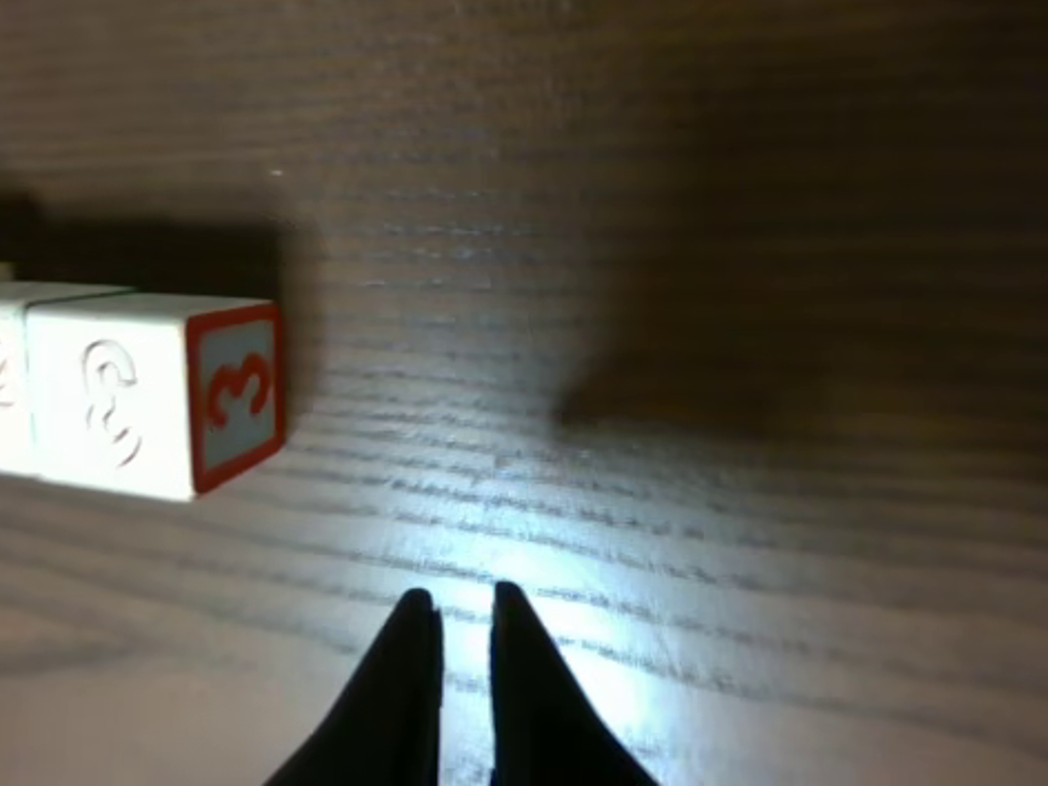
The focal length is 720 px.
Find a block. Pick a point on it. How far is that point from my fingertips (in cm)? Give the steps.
Where the fingertips would meet: pixel (447, 647), depth: about 9.5 cm
Block: pixel (156, 365), depth: about 10.8 cm
Forward = object depth - fingertip depth = 10.8 - 9.5 = 1.3 cm
Right of the fingertips: about -4.4 cm
Down from the fingertips: about -3.8 cm
Total distance = sqrt(forward^2 + right^2 + down^2) = sqrt(1.3^2 + (-4.4)^2 + (-3.8)^2) = 6.0 cm
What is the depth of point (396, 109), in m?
0.120
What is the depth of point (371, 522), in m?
0.136
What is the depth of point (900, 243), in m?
0.103
